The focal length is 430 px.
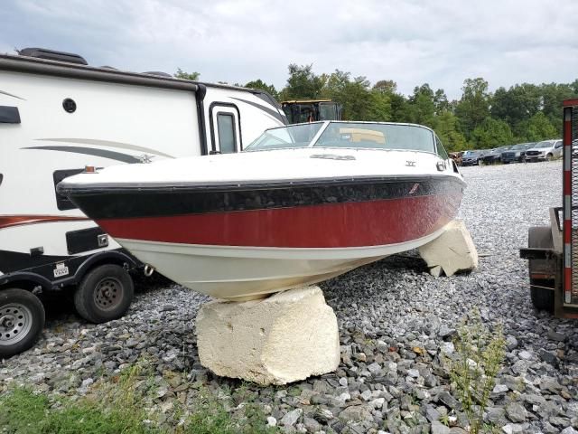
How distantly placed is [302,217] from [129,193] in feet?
3.93

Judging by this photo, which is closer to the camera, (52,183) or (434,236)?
(52,183)

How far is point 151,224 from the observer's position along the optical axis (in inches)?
115

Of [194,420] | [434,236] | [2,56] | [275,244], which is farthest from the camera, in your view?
[434,236]

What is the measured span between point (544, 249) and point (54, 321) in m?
5.17

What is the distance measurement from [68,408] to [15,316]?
1810 millimetres

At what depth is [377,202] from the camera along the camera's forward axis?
12.0 feet

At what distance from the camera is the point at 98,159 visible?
4.85 meters

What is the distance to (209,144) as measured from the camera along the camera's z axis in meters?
6.15

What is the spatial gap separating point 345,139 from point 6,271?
11.5ft

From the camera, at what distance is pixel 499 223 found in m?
9.09

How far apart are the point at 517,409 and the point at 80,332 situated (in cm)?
412

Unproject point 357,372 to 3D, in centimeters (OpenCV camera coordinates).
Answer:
(53, 121, 334)

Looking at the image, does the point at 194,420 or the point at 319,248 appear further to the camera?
the point at 319,248

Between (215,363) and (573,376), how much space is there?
2605 mm

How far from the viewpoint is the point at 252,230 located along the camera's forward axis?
9.78ft

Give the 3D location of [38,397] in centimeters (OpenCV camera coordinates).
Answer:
(-170, 122, 292)

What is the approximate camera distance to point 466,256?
5.51m

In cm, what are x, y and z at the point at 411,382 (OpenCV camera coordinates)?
(89, 120, 314)

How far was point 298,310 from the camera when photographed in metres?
3.25

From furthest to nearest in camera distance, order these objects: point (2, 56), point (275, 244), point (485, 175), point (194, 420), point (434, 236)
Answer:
point (485, 175) → point (434, 236) → point (2, 56) → point (275, 244) → point (194, 420)

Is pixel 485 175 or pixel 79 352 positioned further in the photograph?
pixel 485 175

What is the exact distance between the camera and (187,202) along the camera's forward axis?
2834 millimetres
